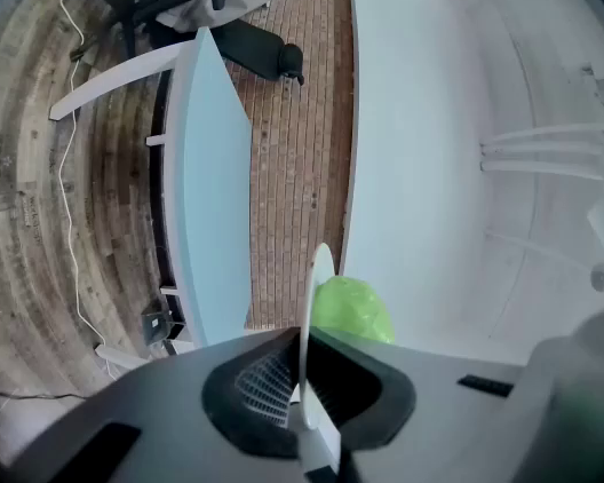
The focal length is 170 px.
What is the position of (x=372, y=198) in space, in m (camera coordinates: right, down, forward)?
(0.454, -0.280, 1.054)

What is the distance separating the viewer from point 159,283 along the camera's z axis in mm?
1165

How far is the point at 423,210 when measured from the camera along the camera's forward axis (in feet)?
3.66

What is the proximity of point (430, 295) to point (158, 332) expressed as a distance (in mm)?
2314

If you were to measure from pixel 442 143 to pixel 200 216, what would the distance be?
1.60 meters

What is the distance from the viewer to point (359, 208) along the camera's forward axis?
3.490ft

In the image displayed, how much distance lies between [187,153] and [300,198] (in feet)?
2.79

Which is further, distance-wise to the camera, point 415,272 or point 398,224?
point 415,272

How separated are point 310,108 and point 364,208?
76.2cm

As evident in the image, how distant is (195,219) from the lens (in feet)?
1.33

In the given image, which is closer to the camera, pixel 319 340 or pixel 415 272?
pixel 319 340

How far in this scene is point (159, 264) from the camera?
3.851 ft

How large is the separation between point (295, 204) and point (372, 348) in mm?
1111

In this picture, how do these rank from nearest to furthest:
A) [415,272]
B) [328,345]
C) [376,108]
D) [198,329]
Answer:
[328,345]
[198,329]
[376,108]
[415,272]

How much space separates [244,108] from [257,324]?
162.2 cm

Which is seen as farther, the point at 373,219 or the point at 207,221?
the point at 373,219

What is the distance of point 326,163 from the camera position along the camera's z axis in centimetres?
109.1

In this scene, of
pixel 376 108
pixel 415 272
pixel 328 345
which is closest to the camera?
pixel 328 345

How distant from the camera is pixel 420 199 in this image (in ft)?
3.58

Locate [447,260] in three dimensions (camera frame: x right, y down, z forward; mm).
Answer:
(1303, 163, 1264)

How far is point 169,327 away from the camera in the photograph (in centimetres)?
112.3

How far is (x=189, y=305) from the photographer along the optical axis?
1.278 feet

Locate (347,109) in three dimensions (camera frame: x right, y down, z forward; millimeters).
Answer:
(308, -912, 1002)
